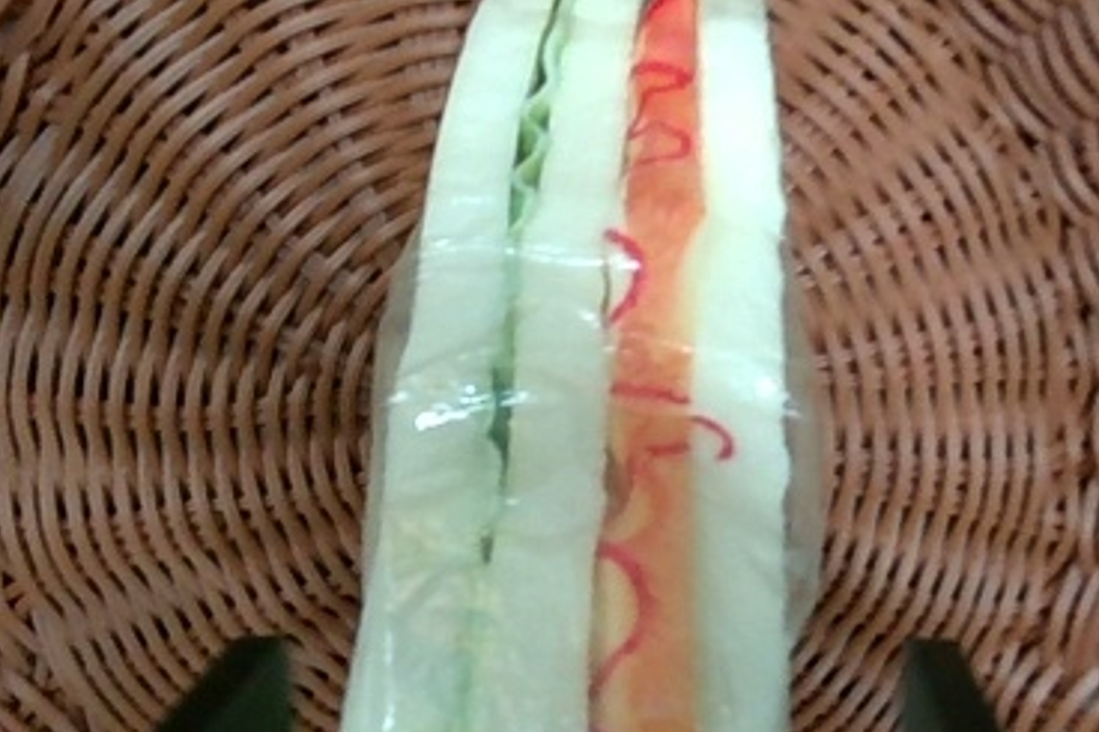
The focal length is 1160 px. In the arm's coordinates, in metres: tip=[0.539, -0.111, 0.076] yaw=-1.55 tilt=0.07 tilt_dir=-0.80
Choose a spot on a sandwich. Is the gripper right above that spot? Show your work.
Sandwich: pixel (595, 554)
Where the gripper would land: (606, 670)
Offset right in the picture ≈ 0.000 m
Offset up in the picture ≈ 0.026 m
Picture right, in the arm's axes = (cos(yaw), sin(yaw)) = (cos(-1.55), sin(-1.55)) = (0.021, -1.000)
Picture up, in the arm's axes = (-sin(yaw), cos(yaw)) = (1.000, 0.021)
Move = offset right × picture right + offset up × picture up = 0.000 × (0.021, -1.000) + 0.026 × (1.000, 0.021) = (0.026, 0.001) m
Target = tip + move = (0.539, -0.111) + (0.026, 0.001) = (0.565, -0.110) m
Length of the move = √(0.026² + 0.001²) = 0.026 m
Lined up (within 0.02 m)? 0.026 ≥ 0.02, so no
